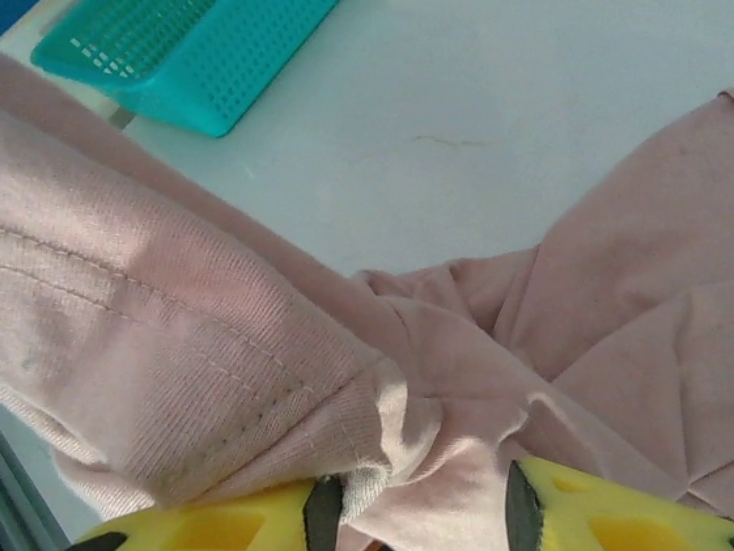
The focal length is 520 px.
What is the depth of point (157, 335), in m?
0.075
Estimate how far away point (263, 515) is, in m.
0.070
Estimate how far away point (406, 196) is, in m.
0.412
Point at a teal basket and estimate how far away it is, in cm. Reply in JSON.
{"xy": [185, 54], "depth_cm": 44.9}
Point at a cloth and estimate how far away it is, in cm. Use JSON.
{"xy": [649, 350], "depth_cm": 24.7}
